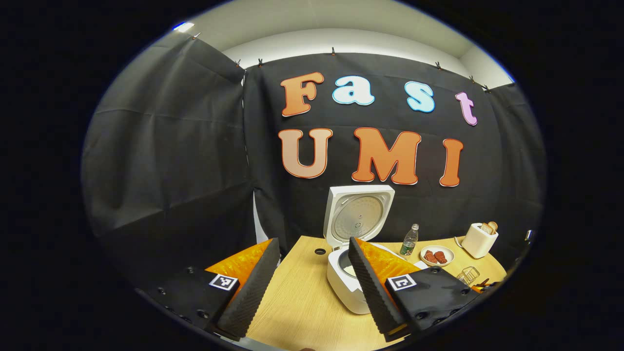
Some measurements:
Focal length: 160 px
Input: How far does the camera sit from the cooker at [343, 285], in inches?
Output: 12.6
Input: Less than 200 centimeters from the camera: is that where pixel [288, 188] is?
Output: Yes.
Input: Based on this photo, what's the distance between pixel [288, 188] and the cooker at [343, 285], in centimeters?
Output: 75.7
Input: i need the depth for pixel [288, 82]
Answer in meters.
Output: 0.831
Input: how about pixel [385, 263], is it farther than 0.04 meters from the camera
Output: Yes.
